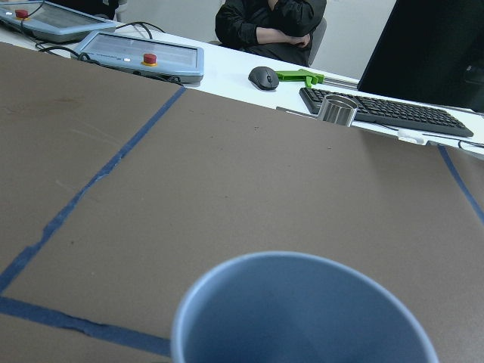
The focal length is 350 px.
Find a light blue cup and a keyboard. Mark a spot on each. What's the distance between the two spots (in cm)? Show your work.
Light blue cup: pixel (265, 306), depth: about 15.2 cm
Keyboard: pixel (419, 117), depth: about 89.9 cm
Difference in the image plane: about 49.4 cm
Depth difference = 89.9 - 15.2 = 74.7 cm
Distance = sqrt(difference in the image plane^2 + depth difference^2) = sqrt(49.4^2 + 74.7^2) = 89.6 cm
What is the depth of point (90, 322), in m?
0.208
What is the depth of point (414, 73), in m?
0.570
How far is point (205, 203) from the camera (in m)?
0.321
